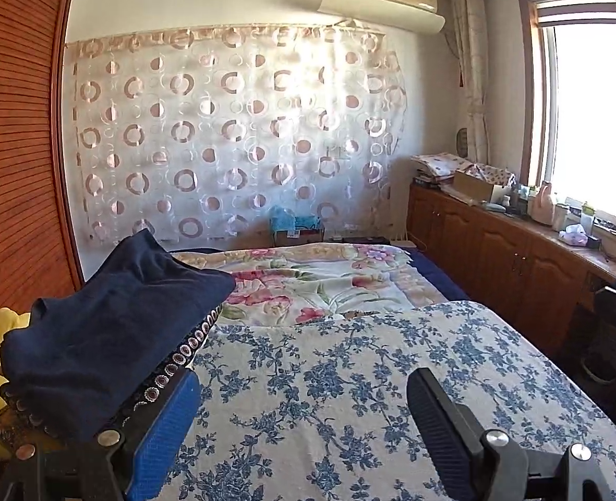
Can you tell how far the point at (479,320) is from the camera in m? Round it. Reply in plain English. Answer: Close to 0.49 meters.
At what distance from the camera does the point at (483,169) appear in m? Round it. Reply in plain English. Answer: It's roughly 1.80 meters from the lens.
Distance between the point at (483,169) and the point at (517,474) please
Report lengths in m. Round it. Reply in plain English. Answer: Estimated: 2.12 meters.
Tell me the distance from the camera to the point at (553,301). Report lengths in m. Round it. Reply in plain English. Answer: That's 1.14 meters.
